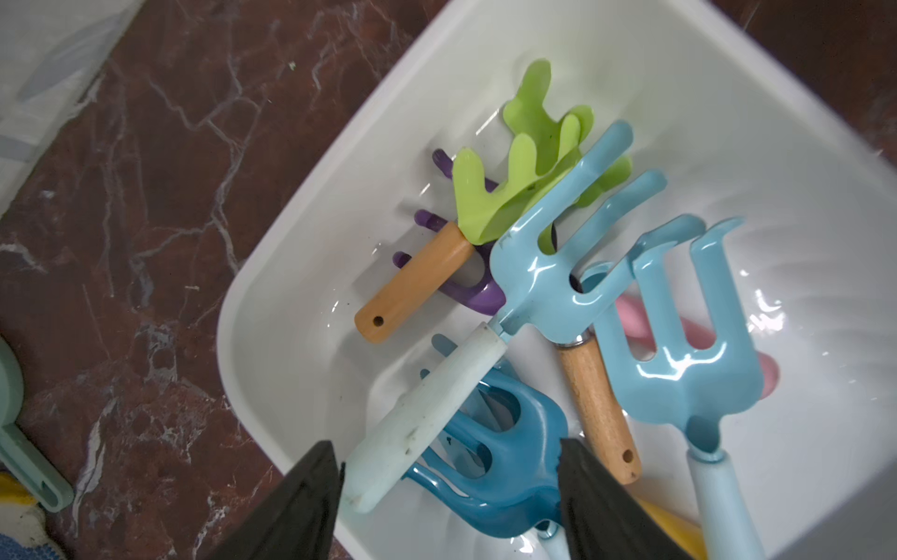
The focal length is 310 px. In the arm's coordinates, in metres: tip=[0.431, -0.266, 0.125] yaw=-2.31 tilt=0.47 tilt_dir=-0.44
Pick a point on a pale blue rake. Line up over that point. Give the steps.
Pale blue rake: at (466, 371)
Where the gripper would land: (464, 386)
Gap right in the image ≈ 0.001 m
Gap up in the image ≈ 0.006 m
Image right, in the arm's axes = (cos(yaw), sin(yaw)) = (cos(-2.31), sin(-2.31)) = (-0.674, -0.739)
Image up, in the arm's axes = (-sin(yaw), cos(yaw)) = (0.739, -0.674)
Move = gap right × image right + gap up × image up = 0.001 × (-0.674, -0.739) + 0.006 × (0.739, -0.674) = (0.004, -0.005) m
Goal = tip + move = (0.431, -0.266) + (0.004, -0.005) = (0.435, -0.271) m
Distance to move = √(0.004² + (-0.005)²) = 0.006 m
Lined up before the move (within 0.02 m)? 0.006 < 0.02, so yes
